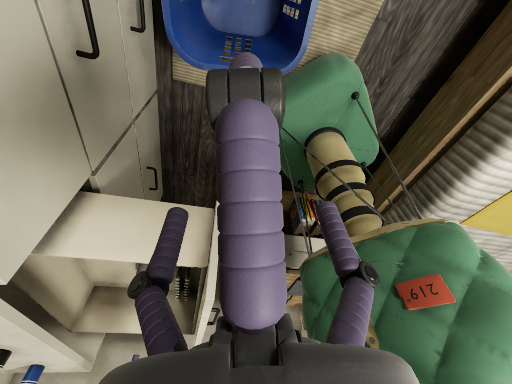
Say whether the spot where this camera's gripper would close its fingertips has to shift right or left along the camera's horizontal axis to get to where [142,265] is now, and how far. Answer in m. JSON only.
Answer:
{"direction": "left", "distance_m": 0.346}

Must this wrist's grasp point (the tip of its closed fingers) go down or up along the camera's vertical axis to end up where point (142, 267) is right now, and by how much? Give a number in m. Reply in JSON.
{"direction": "down", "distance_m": 0.240}

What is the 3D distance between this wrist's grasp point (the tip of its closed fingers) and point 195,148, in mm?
1101

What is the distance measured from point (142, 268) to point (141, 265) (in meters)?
0.01

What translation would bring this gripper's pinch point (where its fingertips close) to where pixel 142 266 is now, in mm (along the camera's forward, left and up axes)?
(548, 345, -238)

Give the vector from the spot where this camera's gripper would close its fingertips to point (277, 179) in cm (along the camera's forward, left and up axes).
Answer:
(-8.9, -0.7, -0.7)

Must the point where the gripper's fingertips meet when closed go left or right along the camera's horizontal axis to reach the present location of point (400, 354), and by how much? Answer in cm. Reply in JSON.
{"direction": "right", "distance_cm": 21.1}

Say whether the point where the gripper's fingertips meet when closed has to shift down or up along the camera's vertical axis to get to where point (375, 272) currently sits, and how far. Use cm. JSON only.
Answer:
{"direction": "down", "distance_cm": 5.2}

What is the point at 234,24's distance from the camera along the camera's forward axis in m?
0.80

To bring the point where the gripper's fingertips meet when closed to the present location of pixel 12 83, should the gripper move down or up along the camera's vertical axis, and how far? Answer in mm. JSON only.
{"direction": "up", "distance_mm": 129}

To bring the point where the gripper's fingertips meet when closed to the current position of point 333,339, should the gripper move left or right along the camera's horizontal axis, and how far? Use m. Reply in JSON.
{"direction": "right", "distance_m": 0.033}

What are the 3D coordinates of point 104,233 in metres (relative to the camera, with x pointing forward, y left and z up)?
(0.453, 0.309, -0.085)

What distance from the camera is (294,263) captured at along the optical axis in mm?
1000

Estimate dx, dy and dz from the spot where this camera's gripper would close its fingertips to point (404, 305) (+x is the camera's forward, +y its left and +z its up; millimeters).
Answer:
(215, -236, -187)

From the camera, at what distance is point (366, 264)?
11.8 cm

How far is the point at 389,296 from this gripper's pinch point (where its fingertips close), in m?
0.37

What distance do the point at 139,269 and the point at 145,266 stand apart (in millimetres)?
19

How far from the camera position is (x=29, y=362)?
1.871 feet

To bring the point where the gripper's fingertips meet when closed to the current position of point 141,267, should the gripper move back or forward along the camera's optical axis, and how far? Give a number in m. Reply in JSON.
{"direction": "forward", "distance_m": 0.546}
